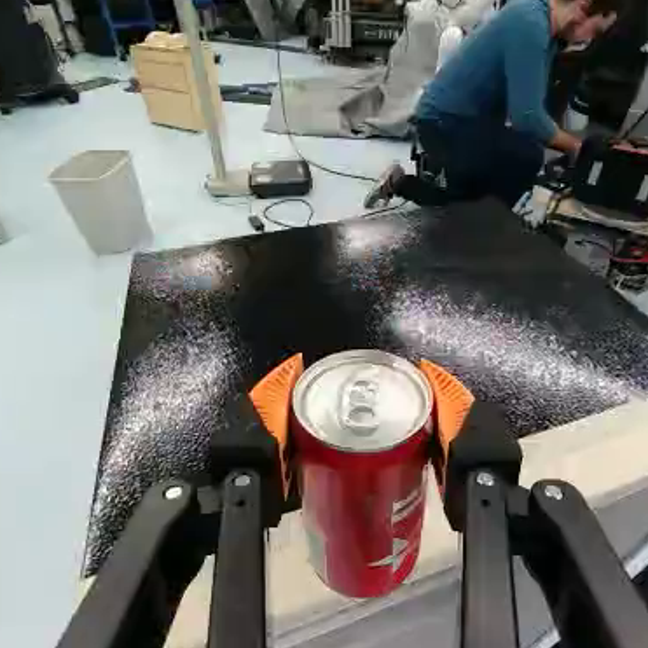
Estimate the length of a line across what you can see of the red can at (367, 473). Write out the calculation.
Real span ≈ 4.8 cm
Edge pixels: (301, 473), (423, 473)
Apparent span = 423 − 301 = 122 px
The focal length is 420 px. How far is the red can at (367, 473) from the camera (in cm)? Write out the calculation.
Distance from the camera = focal length × real span / apparent span = 420 × 4.8 / 122 = 16.5 cm
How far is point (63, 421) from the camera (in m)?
1.239
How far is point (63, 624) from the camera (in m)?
0.856
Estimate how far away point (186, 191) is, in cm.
246.3
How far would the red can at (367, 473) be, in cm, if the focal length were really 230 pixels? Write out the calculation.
Distance from the camera = focal length × real span / apparent span = 230 × 4.8 / 122 = 9.0 cm
